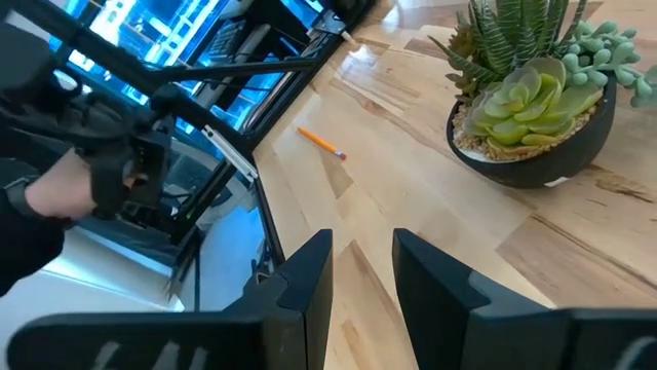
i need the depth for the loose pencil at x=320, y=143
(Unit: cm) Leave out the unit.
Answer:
51.2
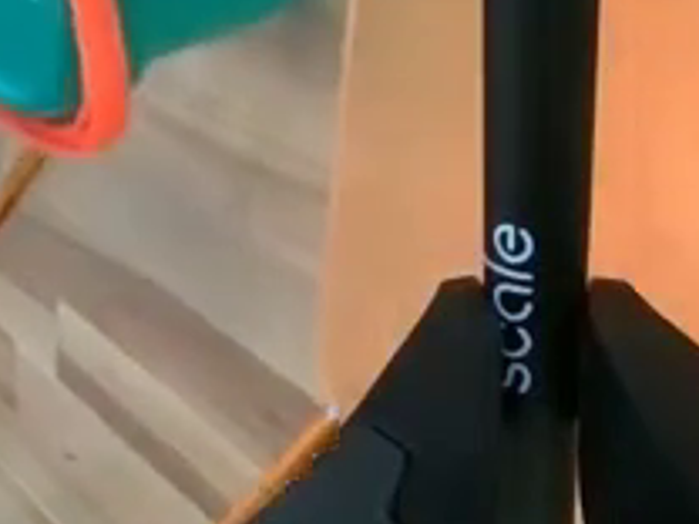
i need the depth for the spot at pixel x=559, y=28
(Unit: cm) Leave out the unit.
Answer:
8.9
